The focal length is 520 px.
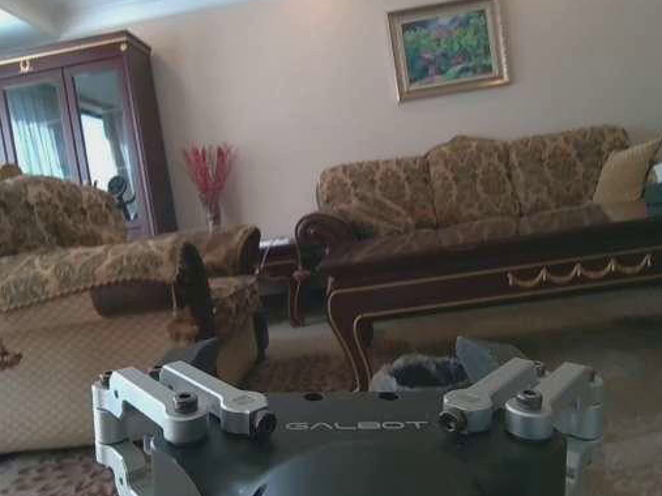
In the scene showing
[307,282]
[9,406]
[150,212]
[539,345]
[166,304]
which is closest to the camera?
[166,304]

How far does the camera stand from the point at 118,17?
365.9 cm

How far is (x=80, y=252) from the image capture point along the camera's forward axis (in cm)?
147.6

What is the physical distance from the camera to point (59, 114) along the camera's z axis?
11.076ft

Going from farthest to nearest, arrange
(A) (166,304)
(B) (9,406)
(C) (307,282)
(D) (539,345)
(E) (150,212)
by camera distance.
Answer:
1. (E) (150,212)
2. (C) (307,282)
3. (D) (539,345)
4. (B) (9,406)
5. (A) (166,304)

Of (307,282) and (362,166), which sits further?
(362,166)

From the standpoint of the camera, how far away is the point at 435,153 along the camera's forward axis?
11.249 feet

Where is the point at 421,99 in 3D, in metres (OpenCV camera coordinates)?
(0.631, -1.041, 3.597)

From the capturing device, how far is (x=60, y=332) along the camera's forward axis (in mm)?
1556

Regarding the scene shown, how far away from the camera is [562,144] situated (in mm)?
3273

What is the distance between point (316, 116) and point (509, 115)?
1.34 meters

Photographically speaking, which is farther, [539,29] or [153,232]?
[539,29]

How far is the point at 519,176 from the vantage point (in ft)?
10.83

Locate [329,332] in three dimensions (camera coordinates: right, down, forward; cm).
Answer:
(-0.9, 44.1, 272.0)

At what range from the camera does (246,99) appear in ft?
12.05

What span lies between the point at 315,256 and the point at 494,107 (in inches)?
68.29

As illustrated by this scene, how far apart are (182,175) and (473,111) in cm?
213.8

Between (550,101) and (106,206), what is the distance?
2.94 m

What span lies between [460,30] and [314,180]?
145.3cm

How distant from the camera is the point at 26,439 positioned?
1588mm

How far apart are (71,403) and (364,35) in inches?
118.55

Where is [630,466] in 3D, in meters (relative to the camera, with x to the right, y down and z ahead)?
(0.676, 0.494, 1.195)
